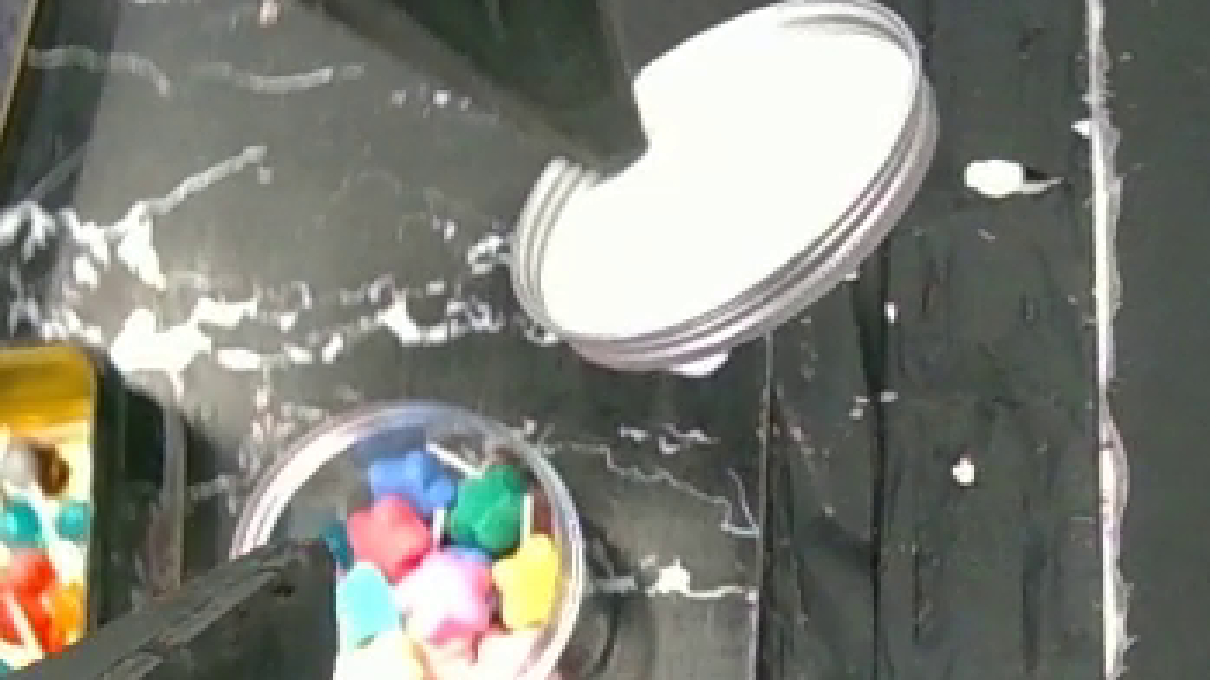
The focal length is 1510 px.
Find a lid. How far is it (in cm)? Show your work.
Position in the image: (681, 251)
Opposite edges: (573, 345), (899, 19)
Size in the image = √((899 − 573)² + (345 − 19)²) = 461 px
Real size ≈ 8.5 cm
Distance = focal length × real size ÷ size in the image = 1510 × 8.5 ÷ 461 = 27.8 cm
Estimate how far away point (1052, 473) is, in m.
0.42
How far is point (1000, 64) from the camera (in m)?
0.46
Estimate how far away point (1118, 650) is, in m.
0.40
